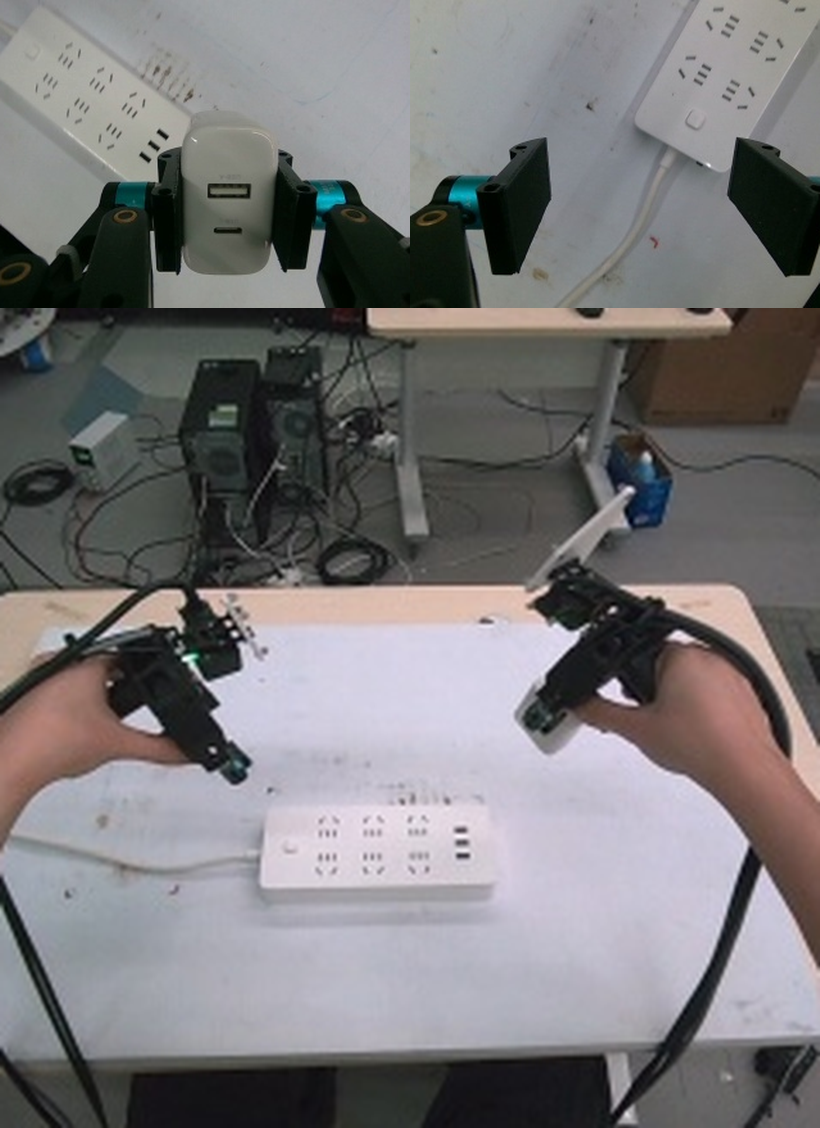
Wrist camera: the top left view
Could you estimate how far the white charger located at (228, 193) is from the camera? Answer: 9.2 cm
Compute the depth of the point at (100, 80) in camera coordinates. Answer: 27.1 cm
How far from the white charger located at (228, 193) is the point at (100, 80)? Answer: 22.7 cm
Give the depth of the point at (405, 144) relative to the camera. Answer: 29.8 cm
